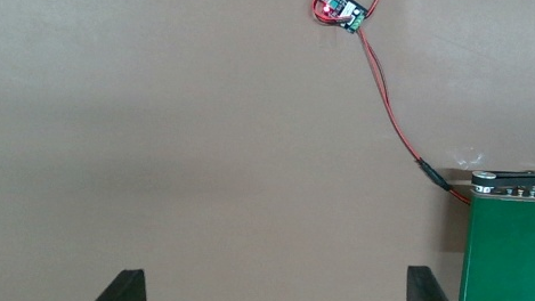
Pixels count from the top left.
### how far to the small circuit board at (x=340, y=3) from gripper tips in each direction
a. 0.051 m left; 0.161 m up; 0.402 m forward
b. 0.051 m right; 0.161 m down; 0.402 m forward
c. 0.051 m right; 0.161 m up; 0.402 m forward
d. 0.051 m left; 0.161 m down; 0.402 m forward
c

